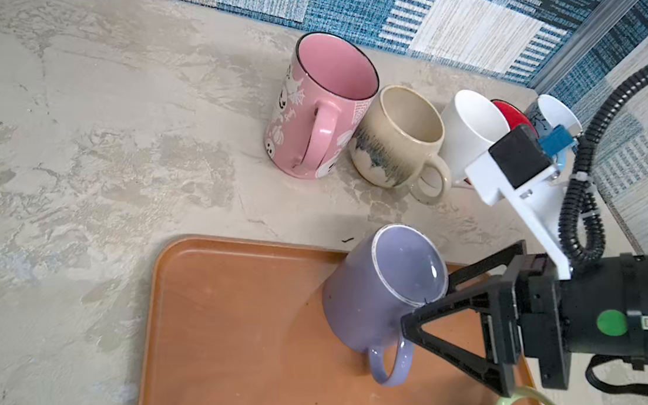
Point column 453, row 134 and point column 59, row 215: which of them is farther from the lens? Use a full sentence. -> From the camera's viewpoint, the farther of point column 453, row 134 and point column 59, row 215 is point column 453, row 134.
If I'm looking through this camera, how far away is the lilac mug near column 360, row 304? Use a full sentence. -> The camera is separated from the lilac mug near column 360, row 304 by 32.1 cm.
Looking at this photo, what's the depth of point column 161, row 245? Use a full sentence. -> The camera's distance to point column 161, row 245 comes out to 34.4 cm.
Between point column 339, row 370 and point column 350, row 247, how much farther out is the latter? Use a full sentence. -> Along the optical axis, point column 350, row 247 lies beyond point column 339, row 370 by 8.4 cm.
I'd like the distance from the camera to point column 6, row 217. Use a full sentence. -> Point column 6, row 217 appears at a camera distance of 30.9 cm.
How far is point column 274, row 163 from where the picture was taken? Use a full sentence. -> In this image, the depth of point column 274, row 163 is roughly 44.1 cm.
